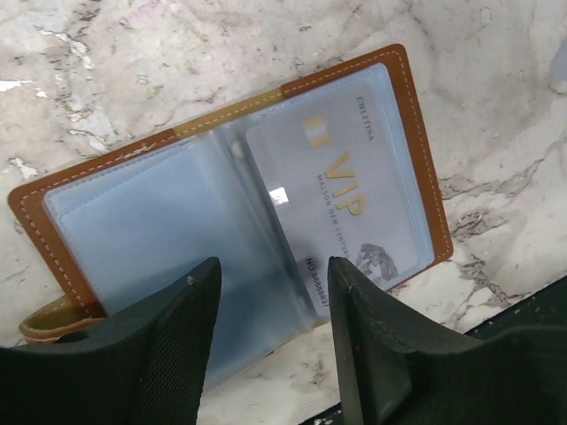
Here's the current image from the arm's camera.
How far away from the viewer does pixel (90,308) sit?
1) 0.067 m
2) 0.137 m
2

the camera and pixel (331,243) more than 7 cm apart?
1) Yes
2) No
1

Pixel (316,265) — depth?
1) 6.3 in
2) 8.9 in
1

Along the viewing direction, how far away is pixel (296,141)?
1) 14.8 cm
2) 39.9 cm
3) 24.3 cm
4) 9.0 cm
1

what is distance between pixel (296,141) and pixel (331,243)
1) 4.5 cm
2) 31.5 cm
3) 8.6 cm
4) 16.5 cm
1

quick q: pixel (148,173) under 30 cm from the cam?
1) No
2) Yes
2

